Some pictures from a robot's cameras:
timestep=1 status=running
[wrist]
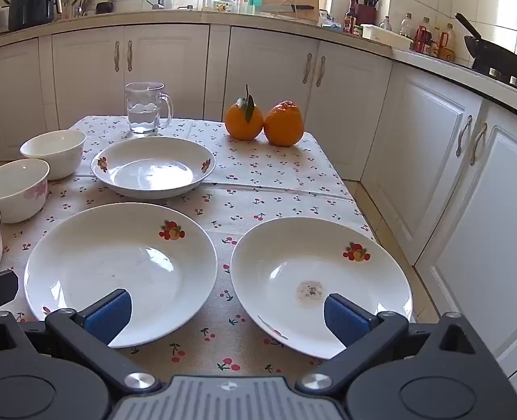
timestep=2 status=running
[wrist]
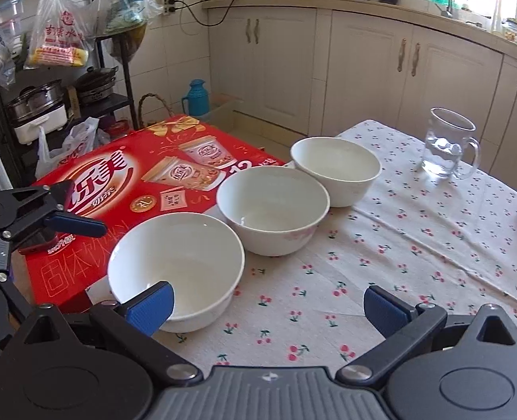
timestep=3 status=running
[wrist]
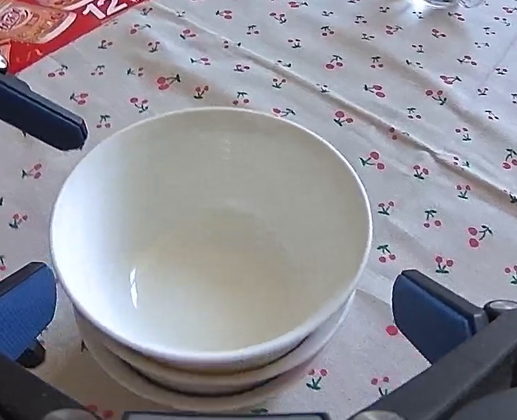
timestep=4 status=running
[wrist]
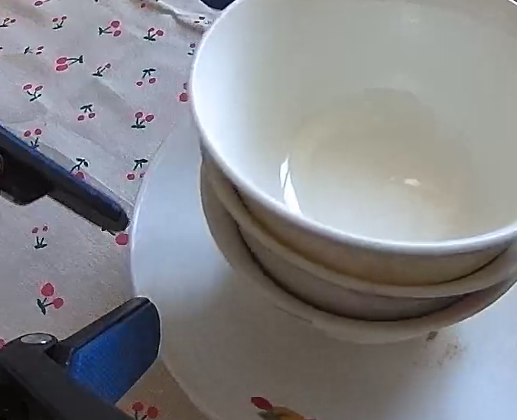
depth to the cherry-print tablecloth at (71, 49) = 33.2cm
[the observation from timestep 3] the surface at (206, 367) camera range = 15.3cm
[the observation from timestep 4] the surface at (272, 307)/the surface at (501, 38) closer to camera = the surface at (501, 38)
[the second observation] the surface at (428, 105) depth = 101.0cm
